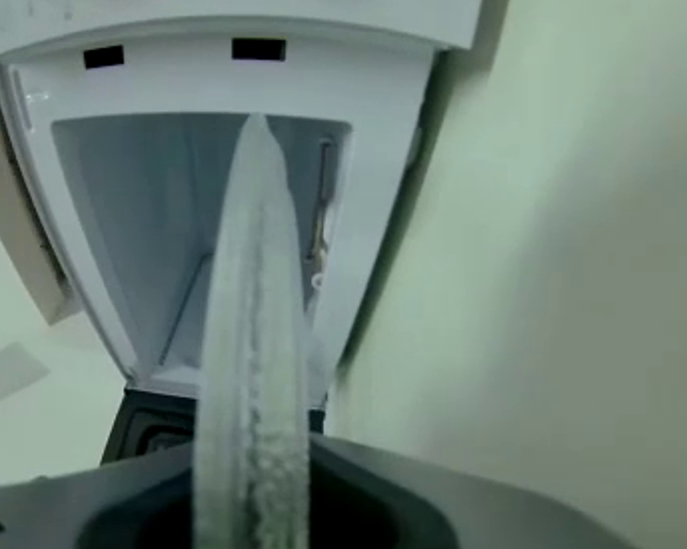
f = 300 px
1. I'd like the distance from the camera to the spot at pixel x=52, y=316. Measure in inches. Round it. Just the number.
20
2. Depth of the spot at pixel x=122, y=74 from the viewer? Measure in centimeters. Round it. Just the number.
11
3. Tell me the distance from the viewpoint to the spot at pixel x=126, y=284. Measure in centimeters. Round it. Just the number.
22
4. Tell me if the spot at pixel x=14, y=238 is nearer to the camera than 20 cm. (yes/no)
No
